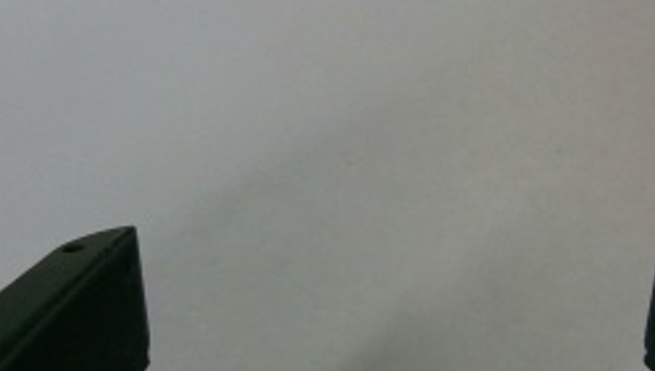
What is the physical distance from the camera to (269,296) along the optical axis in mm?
161

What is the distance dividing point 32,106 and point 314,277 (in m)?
0.121

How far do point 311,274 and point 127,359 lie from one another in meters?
0.080

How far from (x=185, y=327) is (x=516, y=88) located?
130 millimetres

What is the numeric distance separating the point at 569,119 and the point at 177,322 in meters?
0.136

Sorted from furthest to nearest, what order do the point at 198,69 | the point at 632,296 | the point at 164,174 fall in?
the point at 198,69 → the point at 164,174 → the point at 632,296

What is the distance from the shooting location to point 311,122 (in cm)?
19.1

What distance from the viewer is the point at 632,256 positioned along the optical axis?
0.515 feet

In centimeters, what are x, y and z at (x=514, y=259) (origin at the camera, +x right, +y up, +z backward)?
(5.3, -2.1, -16.0)

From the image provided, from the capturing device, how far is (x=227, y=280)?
0.542ft

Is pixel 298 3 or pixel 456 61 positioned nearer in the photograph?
pixel 456 61

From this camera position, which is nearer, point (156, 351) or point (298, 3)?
point (156, 351)

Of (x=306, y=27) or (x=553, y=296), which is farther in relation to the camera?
(x=306, y=27)

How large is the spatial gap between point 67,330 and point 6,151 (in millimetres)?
148

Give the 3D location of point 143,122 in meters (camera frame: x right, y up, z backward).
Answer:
(-0.062, 0.021, -0.197)

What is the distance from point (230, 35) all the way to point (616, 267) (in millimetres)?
152

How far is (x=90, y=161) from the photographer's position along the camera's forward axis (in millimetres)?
191

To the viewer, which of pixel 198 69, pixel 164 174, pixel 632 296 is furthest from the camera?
pixel 198 69

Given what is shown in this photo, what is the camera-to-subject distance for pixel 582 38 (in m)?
0.199

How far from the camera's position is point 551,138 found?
179 millimetres

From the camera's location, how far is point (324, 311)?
157 millimetres

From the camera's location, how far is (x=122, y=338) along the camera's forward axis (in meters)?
0.086

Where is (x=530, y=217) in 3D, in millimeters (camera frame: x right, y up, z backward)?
(60, -9, -166)
